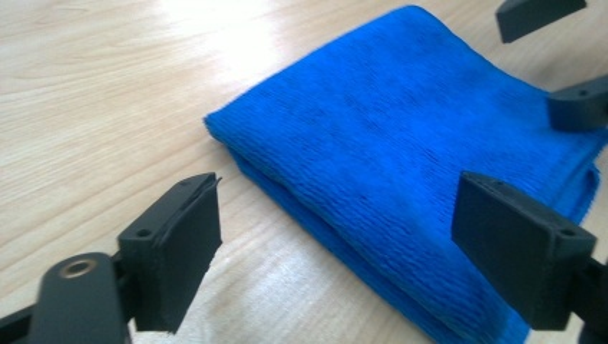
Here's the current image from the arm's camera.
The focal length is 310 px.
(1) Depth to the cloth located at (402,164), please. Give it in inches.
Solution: 5.5 inches.
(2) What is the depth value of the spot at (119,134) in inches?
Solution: 6.2 inches.
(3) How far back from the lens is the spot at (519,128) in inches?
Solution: 6.1 inches.
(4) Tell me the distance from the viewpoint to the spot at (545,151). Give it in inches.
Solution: 5.5 inches.
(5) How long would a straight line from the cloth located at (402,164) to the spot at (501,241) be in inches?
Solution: 2.7 inches.
